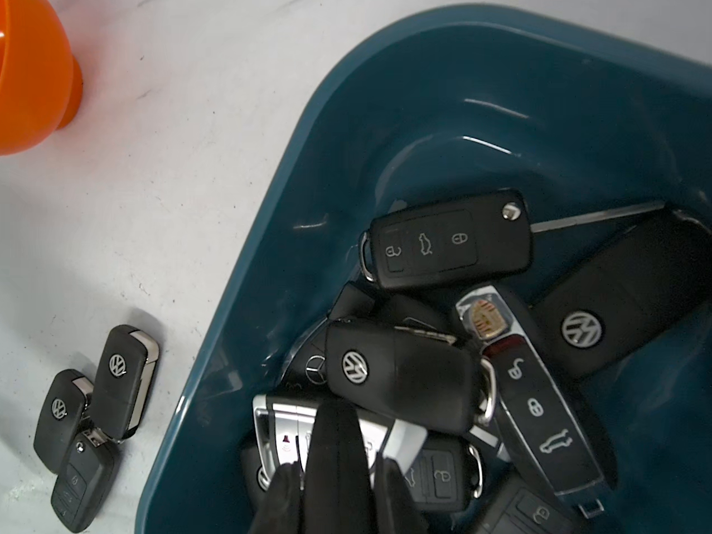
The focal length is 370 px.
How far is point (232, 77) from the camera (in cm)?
21.1
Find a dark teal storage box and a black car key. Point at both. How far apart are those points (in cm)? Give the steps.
Dark teal storage box: pixel (480, 97), depth ≈ 14.2 cm
Black car key: pixel (86, 474), depth ≈ 23.8 cm
Difference in the image plane ≈ 28.0 cm
Depth difference = 23.8 - 14.2 = 9.6 cm
Total distance = √(difference in the image plane² + depth difference²) = √(28.0² + 9.6²) = 29.6 cm
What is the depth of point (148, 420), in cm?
24.0
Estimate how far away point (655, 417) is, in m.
0.142
